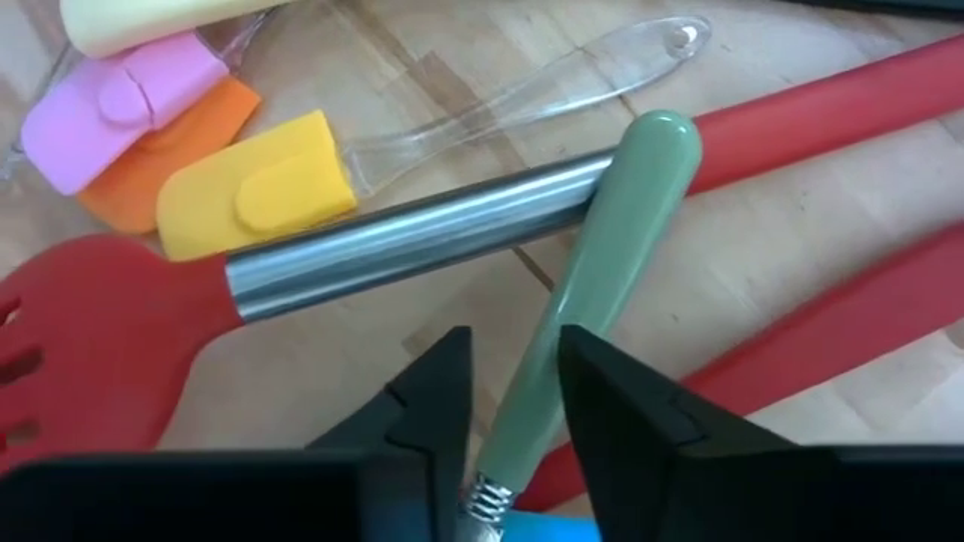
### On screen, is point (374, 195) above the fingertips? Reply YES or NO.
YES

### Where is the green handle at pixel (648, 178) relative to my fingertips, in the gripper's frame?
right: 2.8 cm, then up: 3.6 cm, then forward: 1.8 cm

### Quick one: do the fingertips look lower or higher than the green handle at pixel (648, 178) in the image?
lower

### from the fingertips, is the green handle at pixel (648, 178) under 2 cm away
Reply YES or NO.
NO

